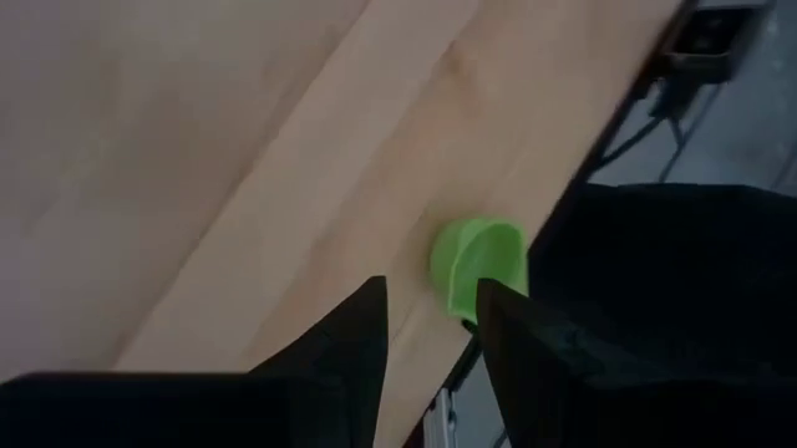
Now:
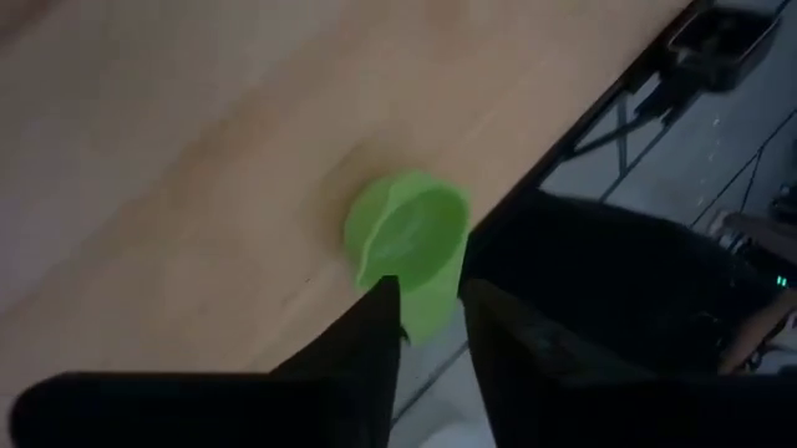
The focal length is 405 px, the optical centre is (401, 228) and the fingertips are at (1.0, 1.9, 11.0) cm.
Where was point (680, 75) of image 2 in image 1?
[681, 75]
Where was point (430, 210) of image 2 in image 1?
[492, 240]
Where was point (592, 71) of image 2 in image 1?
[600, 95]
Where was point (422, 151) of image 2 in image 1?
[477, 194]
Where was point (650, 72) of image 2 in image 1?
[651, 81]
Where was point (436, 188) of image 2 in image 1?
[491, 226]
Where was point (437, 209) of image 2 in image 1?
[497, 238]
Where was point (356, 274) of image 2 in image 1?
[447, 303]
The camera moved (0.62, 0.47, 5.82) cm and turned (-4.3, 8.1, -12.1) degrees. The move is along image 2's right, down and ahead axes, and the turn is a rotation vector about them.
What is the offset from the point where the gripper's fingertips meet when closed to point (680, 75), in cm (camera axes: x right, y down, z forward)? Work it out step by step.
Match in image 1: (681, 75)
Lens distortion: small
Corrected for the turn = (681, 75) rotated by (4.3, -8.1, 12.1) degrees = (636, 108)
Parallax in x = 636 − 680 = -44 px
Pixels from centre = 636 − 401 = 235 px
Depth = (focal length × move right − pixels from centre × move ahead) / parallax = (405 × 0.62 − 235 × 5.82) / (-44) = (251.1 − 1367.7) / (-44) = -1116.6 / (-44) = 25.4 cm
Right of the camera ≈ 17.8 cm
Down from the camera ≈ -9.8 cm
Offset = (right, down, depth) − fingertips = (17.8, -9.8, 25.4) − (1.0, 1.9, 11.0) = (16.8, -11.7, 14.4) cm
Between the fingers? no
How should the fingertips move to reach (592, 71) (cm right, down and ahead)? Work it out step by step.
Match in image 1: (600, 95)
Lens distortion: small
Corrected for the turn = (600, 95) rotated by (4.3, -8.1, 12.1) degrees = (562, 108)
Parallax in y = 108 − 71 = 37 px
Pixels from centre = 108 − 228 = -120 px
Depth = (focal length × move down − pixels from centre × move ahead) / parallax = (405 × 0.47 − (-120) × 5.82) / 37 = (190.35 − (-698.4)) / 37 = 888.75 / 37 = 24.0 cm
Right of the camera ≈ 11.5 cm
Down from the camera ≈ -9.4 cm
Offset = (right, down, depth) − fingertips = (11.5, -9.4, 24.0) − (1.0, 1.9, 11.0) = (10.5, -11.3, 13.0) cm
Between the fingers? no
